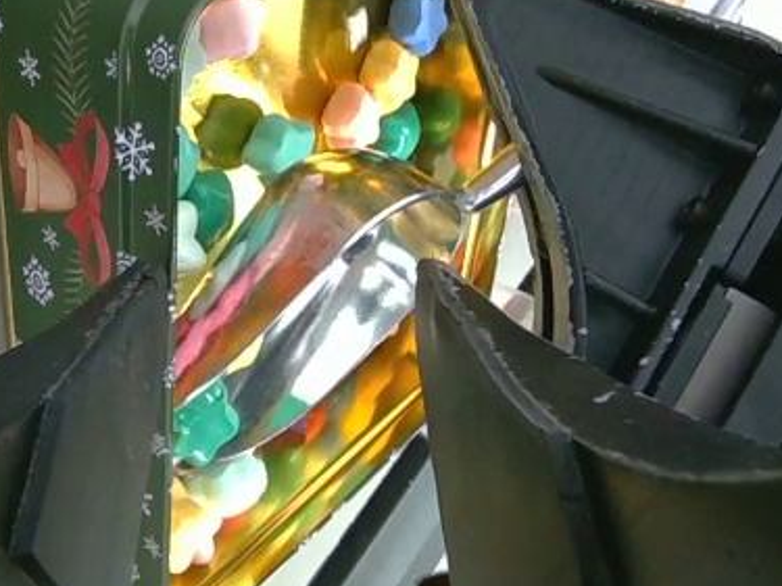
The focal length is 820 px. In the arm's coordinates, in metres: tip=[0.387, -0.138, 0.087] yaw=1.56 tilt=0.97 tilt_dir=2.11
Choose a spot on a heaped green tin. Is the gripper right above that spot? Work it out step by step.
Heaped green tin: at (94, 9)
Spot straight below the gripper: (56, 182)
Error right in the image: about -0.014 m, after correcting for the viewing angle (in raw pixels, the point is right of the landing spot)
Error up in the image: about 0.049 m
Image right, in the arm's axes = (cos(yaw), sin(yaw)) = (cos(1.56), sin(1.56)) = (0.011, 1.000)
Image up, in the arm's axes = (-sin(yaw), cos(yaw)) = (-1.000, 0.011)
Move = error right * image right + error up * image up = -0.014 * (0.011, 1.000) + 0.049 * (-1.000, 0.011) = (-0.049, -0.013) m
Target = tip + move = (0.387, -0.138) + (-0.049, -0.013) = (0.338, -0.151) m
Length of the move = sqrt((-0.049)^2 + (-0.013)^2) = 0.051 m
Lined up (within 0.02 m)? 0.051 >= 0.02, so no
